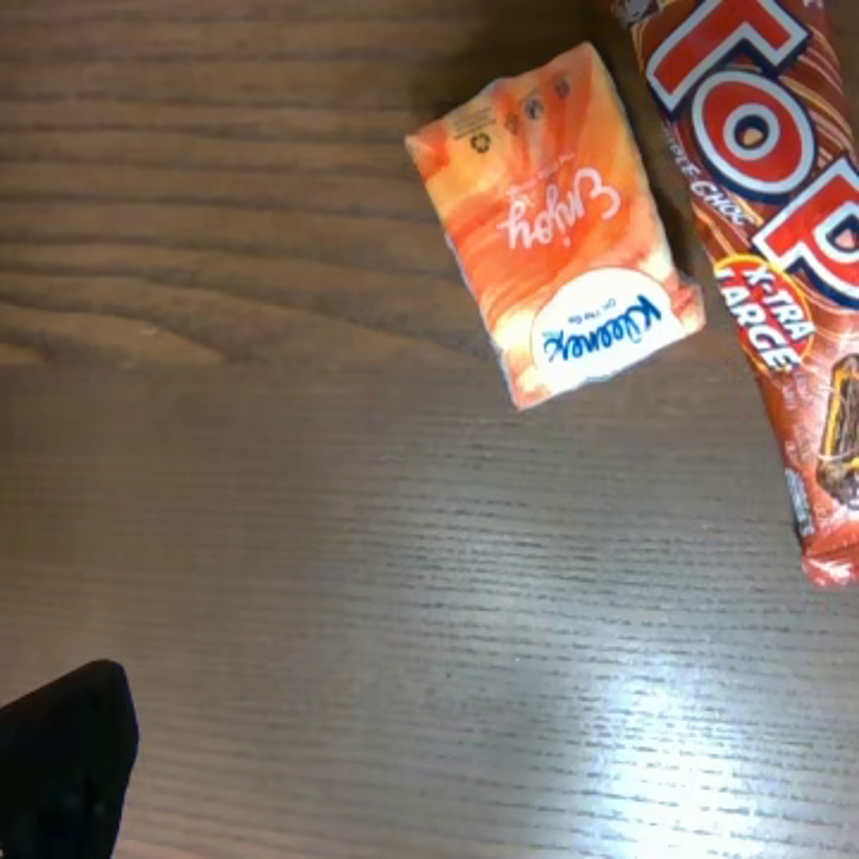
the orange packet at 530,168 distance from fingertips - 13.0 cm
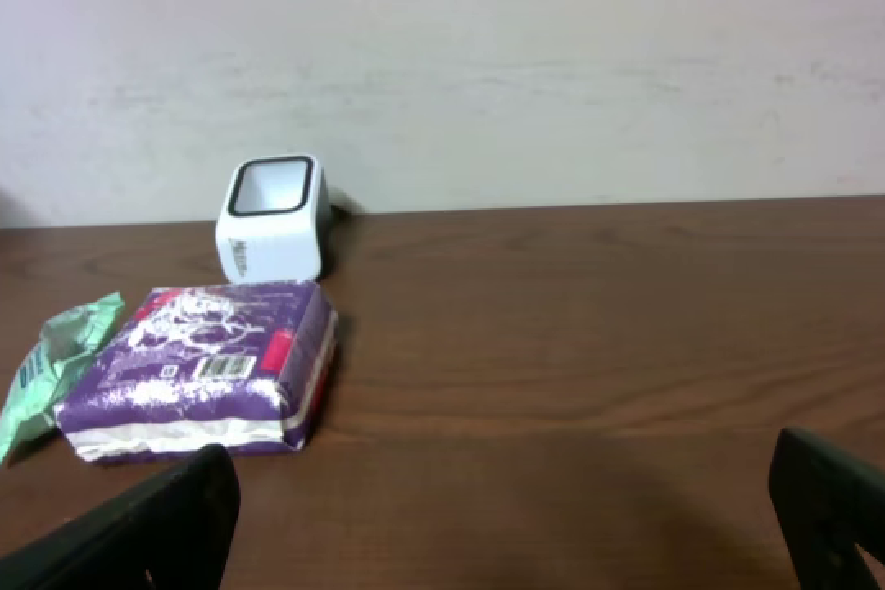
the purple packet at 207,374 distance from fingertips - 25.7 cm
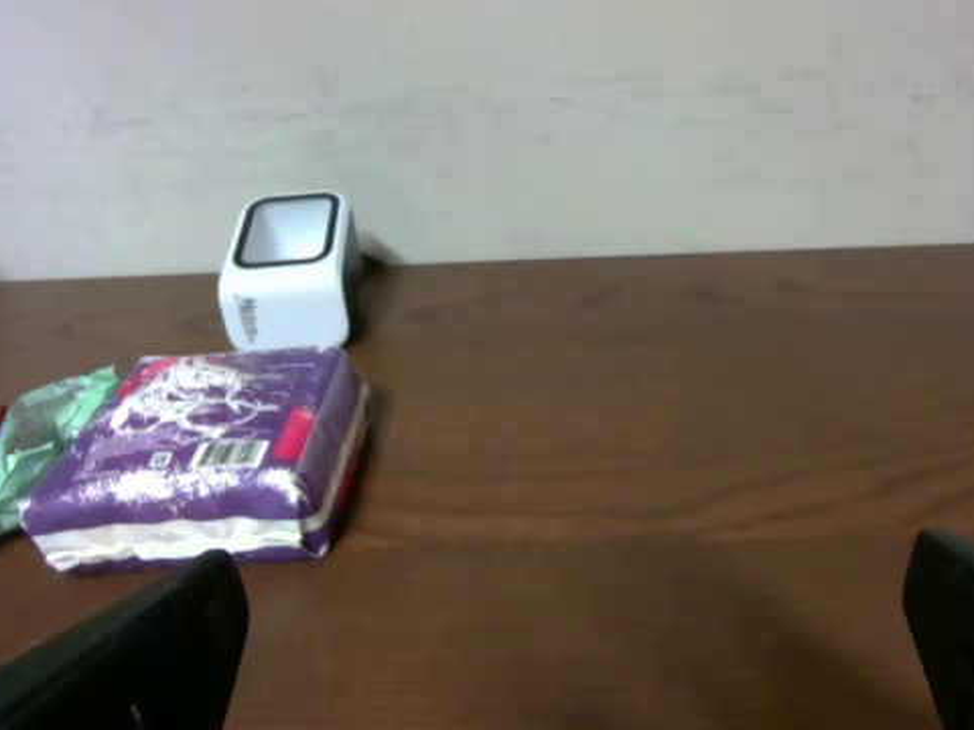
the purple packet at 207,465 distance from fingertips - 25.6 cm
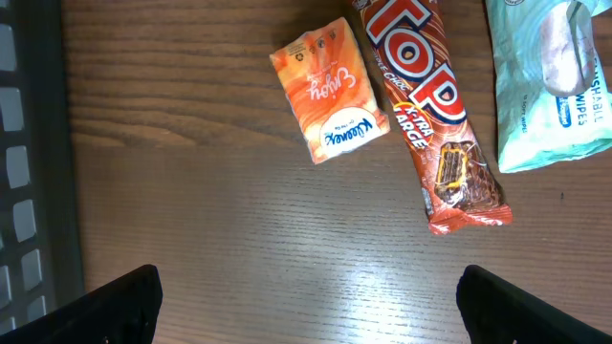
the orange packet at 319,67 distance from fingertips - 13.0 cm
